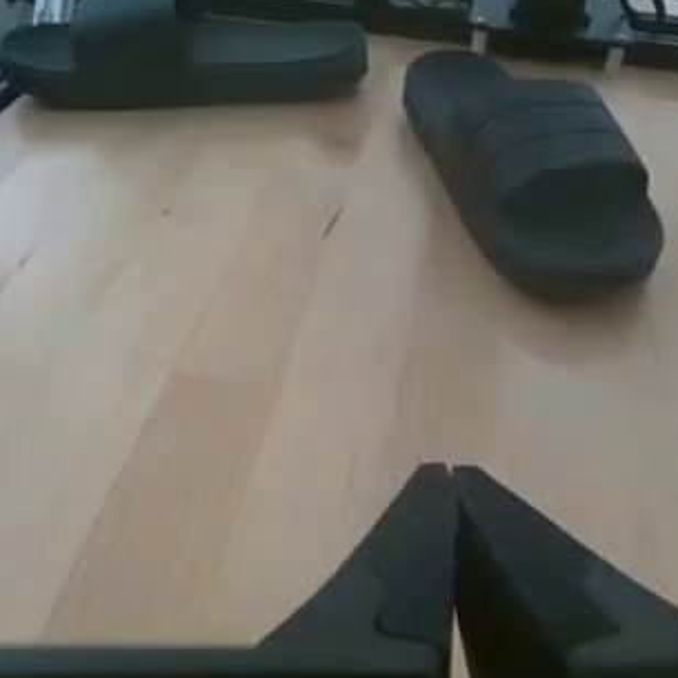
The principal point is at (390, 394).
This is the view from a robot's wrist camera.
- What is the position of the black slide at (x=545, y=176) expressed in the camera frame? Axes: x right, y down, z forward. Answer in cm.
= 7.5, -9.9, 33.9
